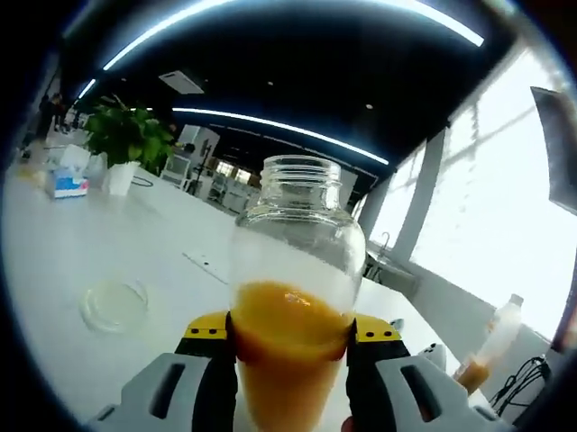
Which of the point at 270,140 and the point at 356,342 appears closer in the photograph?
the point at 356,342

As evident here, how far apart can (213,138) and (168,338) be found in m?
5.732

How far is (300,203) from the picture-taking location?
0.080m

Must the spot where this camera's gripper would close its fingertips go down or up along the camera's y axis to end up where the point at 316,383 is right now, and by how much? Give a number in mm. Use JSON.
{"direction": "down", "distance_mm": 28}

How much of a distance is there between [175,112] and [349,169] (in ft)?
18.447

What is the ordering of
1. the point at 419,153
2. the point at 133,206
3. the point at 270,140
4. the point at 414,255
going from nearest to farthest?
1. the point at 133,206
2. the point at 414,255
3. the point at 419,153
4. the point at 270,140

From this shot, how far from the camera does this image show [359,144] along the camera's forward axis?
356.4 centimetres

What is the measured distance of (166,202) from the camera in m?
0.678

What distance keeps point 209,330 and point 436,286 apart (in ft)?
4.854

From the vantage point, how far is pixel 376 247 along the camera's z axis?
3.029 m

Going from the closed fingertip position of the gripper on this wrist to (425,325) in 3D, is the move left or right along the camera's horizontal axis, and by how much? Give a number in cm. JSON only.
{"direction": "right", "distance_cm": 42.5}

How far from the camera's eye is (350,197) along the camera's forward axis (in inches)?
210.01

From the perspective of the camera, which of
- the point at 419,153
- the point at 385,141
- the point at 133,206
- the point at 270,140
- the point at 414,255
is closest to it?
the point at 133,206

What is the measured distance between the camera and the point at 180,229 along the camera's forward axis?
483mm

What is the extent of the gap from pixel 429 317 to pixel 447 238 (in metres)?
0.620

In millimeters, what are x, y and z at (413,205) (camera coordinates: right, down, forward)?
(1468, -215, 2094)

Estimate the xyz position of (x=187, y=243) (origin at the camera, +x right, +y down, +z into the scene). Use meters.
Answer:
(-0.277, 0.052, 0.422)

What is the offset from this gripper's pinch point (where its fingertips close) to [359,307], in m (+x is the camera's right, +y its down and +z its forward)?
(0.164, 0.185, 0.355)

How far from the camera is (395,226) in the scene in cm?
259.5

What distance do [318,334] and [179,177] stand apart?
334.7 cm

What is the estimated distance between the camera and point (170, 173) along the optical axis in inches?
101.77

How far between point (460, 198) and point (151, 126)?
191.2 centimetres

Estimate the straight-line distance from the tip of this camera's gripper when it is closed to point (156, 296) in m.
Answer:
0.226

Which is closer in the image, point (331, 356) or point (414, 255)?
point (331, 356)

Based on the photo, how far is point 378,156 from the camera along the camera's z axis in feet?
11.832

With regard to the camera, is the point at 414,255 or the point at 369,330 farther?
the point at 414,255

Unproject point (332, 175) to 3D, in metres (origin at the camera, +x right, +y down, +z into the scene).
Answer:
(0.016, -0.021, 0.084)
